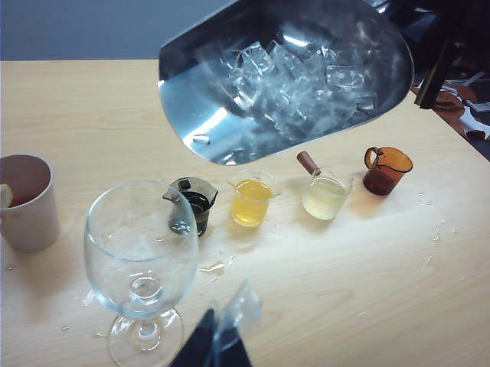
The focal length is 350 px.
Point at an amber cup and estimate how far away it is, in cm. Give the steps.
Position in the image: (392, 164)
Endpoints: (365, 185), (398, 149)
Apparent size = sqrt((398 - 365)**2 + (185 - 149)**2) = 49 px
Real size ~ 7.9 cm
Depth = focal length * real size / apparent size = 350 * 7.9 / 49 = 56.4 cm
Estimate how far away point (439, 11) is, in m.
0.252
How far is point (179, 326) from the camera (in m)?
0.373
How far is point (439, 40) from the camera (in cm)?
26.7
